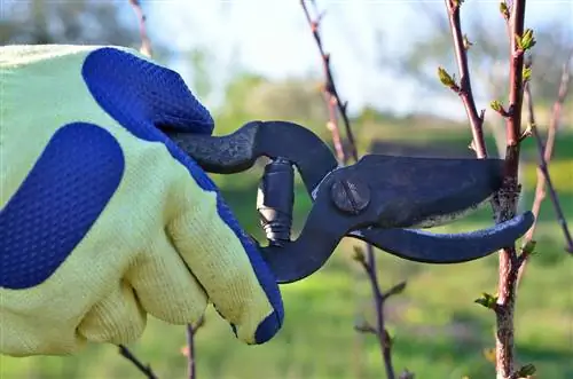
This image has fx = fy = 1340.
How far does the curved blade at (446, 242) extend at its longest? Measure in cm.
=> Estimated 7.3 centimetres.
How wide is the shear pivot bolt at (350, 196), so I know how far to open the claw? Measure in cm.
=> Approximately 1.7 centimetres.
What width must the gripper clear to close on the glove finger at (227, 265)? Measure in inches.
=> 0.9 inches or so.
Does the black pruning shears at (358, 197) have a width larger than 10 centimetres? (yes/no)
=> no
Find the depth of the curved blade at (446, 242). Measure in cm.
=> 53.6 centimetres.
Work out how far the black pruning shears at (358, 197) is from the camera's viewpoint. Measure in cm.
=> The depth is 53.9 centimetres.
